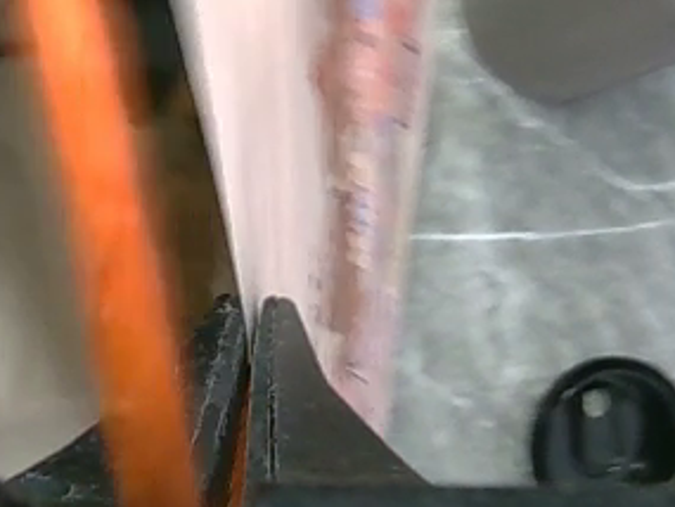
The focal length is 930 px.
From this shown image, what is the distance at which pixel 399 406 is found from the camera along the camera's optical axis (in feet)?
1.501

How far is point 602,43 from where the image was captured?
409mm

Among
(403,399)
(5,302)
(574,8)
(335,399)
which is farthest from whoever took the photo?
(403,399)

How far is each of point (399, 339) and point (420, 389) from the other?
27mm

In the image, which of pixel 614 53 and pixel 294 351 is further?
pixel 614 53

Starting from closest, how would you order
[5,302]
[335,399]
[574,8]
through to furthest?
[335,399], [5,302], [574,8]

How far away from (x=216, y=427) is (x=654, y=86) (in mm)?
470

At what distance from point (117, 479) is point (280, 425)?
0.067 ft

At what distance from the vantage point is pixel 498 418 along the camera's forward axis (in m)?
0.473

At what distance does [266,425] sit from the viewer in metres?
0.094

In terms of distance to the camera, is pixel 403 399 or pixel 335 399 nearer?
pixel 335 399

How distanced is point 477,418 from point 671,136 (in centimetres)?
18.9

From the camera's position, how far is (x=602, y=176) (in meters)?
0.499

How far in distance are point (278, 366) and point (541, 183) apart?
1.299 feet

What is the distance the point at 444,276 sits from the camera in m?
0.469

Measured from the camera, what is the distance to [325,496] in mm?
35

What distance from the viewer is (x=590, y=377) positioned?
1.547ft

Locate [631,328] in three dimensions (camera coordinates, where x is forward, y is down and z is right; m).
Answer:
(0.498, 0.039, 0.153)

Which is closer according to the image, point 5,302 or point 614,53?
point 5,302

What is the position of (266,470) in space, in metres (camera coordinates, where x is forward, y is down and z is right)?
(0.083, 0.019, -0.006)

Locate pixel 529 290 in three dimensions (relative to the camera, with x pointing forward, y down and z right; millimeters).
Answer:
(482, 18, 97)

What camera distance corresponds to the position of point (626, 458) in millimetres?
486
